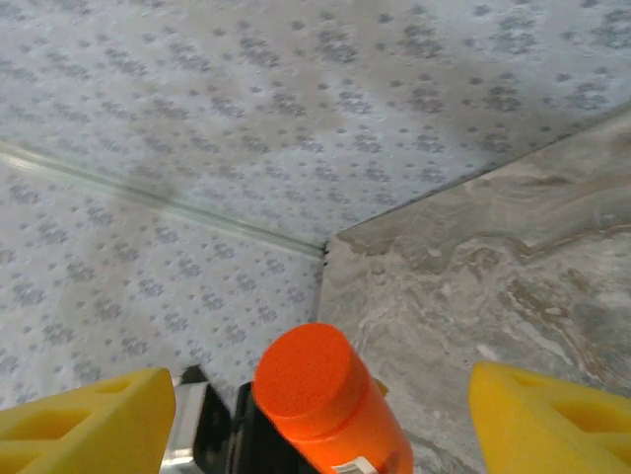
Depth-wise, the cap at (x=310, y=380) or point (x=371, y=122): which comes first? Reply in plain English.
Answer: The nearer one is the cap at (x=310, y=380).
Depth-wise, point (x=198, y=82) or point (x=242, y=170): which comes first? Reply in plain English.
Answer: The nearer one is point (x=198, y=82).
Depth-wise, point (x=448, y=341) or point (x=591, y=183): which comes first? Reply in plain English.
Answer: The nearer one is point (x=591, y=183).
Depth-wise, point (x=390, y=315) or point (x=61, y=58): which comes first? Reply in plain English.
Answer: The nearer one is point (x=61, y=58).
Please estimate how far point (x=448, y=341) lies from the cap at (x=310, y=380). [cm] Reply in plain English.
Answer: Approximately 41.7 centimeters.
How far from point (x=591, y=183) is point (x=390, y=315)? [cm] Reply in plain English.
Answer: They're about 35.2 centimeters apart.
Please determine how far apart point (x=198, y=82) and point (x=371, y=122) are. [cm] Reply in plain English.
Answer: Straight line: 22.8 centimeters.
